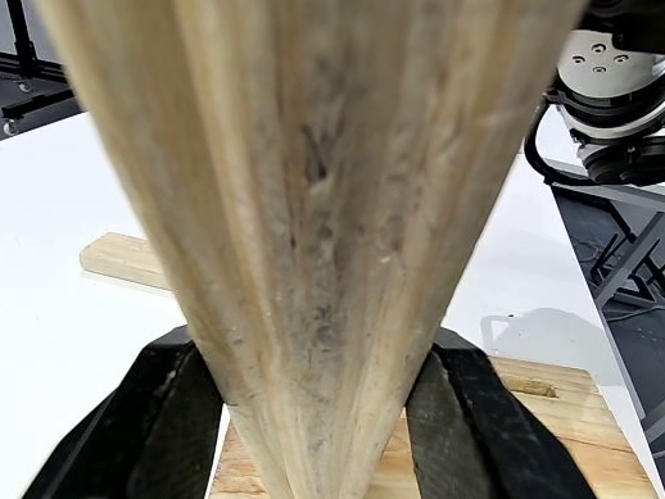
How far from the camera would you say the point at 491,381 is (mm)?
64 mm.
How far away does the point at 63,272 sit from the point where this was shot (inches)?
11.9 in.
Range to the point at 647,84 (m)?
0.245 m.
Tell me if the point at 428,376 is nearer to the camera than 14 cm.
Yes.
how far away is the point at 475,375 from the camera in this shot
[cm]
6.5 cm.
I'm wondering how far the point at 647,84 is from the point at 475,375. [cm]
26.9 cm.
